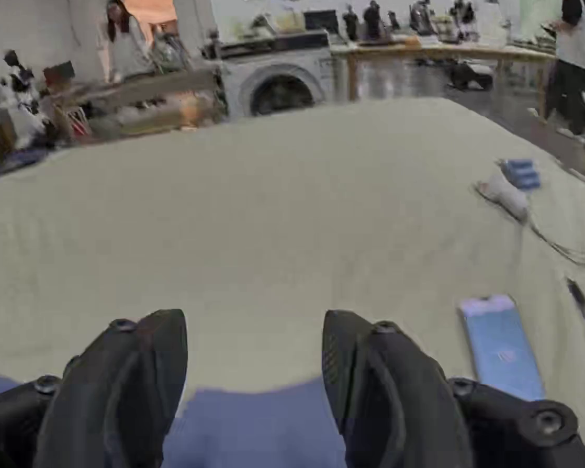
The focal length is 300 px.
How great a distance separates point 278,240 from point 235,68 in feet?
4.079

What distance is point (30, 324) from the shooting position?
32.6cm

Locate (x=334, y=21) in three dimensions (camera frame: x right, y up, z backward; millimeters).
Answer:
(1249, 5325, -6234)

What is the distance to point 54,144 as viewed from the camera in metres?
2.875

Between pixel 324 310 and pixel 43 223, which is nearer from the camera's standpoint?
pixel 324 310

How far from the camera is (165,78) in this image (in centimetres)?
141.3

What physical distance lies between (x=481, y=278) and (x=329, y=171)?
37.9 cm

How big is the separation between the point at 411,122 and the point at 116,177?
0.885 meters

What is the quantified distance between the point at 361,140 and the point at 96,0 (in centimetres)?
671.7

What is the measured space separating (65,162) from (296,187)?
93.2cm

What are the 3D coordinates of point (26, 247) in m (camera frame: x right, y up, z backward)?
(-0.562, -0.057, -0.468)

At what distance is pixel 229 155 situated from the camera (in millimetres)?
763

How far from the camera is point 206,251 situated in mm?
459

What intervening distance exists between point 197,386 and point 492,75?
4760 millimetres

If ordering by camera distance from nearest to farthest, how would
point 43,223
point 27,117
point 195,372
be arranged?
1. point 195,372
2. point 43,223
3. point 27,117

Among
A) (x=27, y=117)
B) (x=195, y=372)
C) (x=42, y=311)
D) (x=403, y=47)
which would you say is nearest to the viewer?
(x=195, y=372)

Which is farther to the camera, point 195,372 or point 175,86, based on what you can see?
point 175,86

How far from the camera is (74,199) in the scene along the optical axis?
2.073ft

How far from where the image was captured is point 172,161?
0.771 m

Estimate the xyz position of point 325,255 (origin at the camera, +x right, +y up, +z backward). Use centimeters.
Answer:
(4.7, -3.1, -42.5)

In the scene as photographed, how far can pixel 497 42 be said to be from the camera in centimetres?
139.7

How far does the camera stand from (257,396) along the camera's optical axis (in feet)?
0.893

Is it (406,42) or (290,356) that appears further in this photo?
(406,42)
